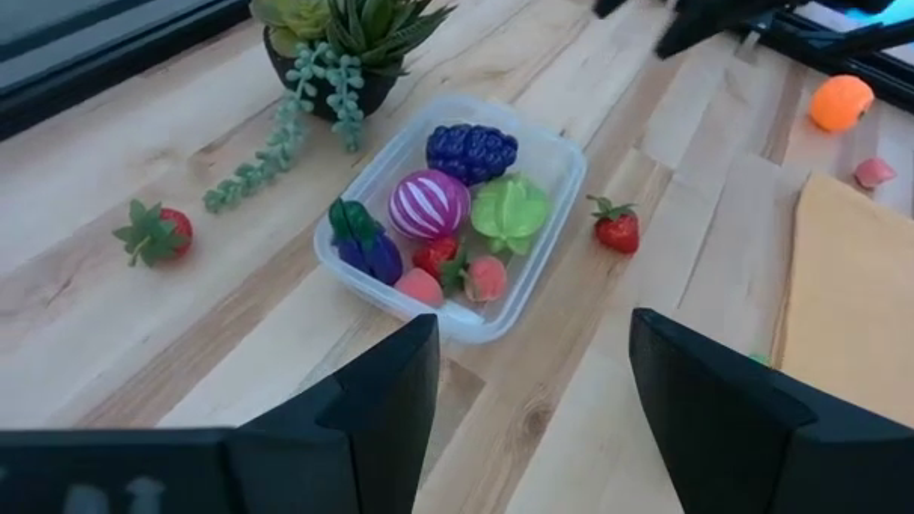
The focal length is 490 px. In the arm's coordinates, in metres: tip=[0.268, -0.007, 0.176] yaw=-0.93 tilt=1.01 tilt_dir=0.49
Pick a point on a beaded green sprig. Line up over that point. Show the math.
Beaded green sprig: pixel (320, 64)
Going straight down, the gripper lands at: (425, 491)
Gap right in the picture ≈ -0.101 m
Gap up in the picture ≈ 0.255 m
Picture right, in the arm's axes = (cos(yaw), sin(yaw)) = (cos(-0.93), sin(-0.93)) = (0.598, -0.802)
Picture up, in the arm's axes = (-sin(yaw), cos(yaw)) = (0.802, 0.598)
Move = gap right × picture right + gap up × picture up = -0.101 × (0.598, -0.802) + 0.255 × (0.802, 0.598) = (0.144, 0.233) m
Target = tip + move = (0.268, -0.007) + (0.144, 0.233) = (0.412, 0.226) m
Distance to move = √(0.144² + 0.233²) = 0.274 m
Lined up before moving (within 0.02 m)? 0.274 ≥ 0.02, so no
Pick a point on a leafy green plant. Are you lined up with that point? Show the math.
Leafy green plant: pixel (290, 6)
Going straight down, the gripper lands at: (425, 491)
Gap right in the picture ≈ -0.127 m
Gap up in the picture ≈ 0.288 m
Picture right, in the arm's axes = (cos(yaw), sin(yaw)) = (cos(-0.93), sin(-0.93)) = (0.598, -0.802)
Picture up, in the arm's axes = (-sin(yaw), cos(yaw)) = (0.802, 0.598)
Move = gap right × picture right + gap up × picture up = -0.127 × (0.598, -0.802) + 0.288 × (0.802, 0.598) = (0.155, 0.274) m
Target = tip + move = (0.268, -0.007) + (0.155, 0.274) = (0.423, 0.267) m
Distance to move = √(0.155² + 0.274²) = 0.315 m
Lined up (within 0.02 m)? 0.315 ≥ 0.02, so no
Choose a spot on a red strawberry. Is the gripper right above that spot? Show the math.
Red strawberry: pixel (438, 252)
Going straight down, the gripper lands at: (425, 491)
Gap right in the picture ≈ -0.007 m (measured in the arm's xy plane; from this camera angle, the point appears right of the landing spot)
Gap up in the picture ≈ 0.128 m
Picture right, in the arm's axes = (cos(yaw), sin(yaw)) = (cos(-0.93), sin(-0.93)) = (0.598, -0.802)
Picture up, in the arm's axes = (-sin(yaw), cos(yaw)) = (0.802, 0.598)
Move = gap right × picture right + gap up × picture up = -0.007 × (0.598, -0.802) + 0.128 × (0.802, 0.598) = (0.098, 0.082) m
Target = tip + move = (0.268, -0.007) + (0.098, 0.082) = (0.366, 0.075) m
Distance to move = √(0.098² + 0.082²) = 0.128 m
Lined up (within 0.02 m)? 0.128 ≥ 0.02, so no
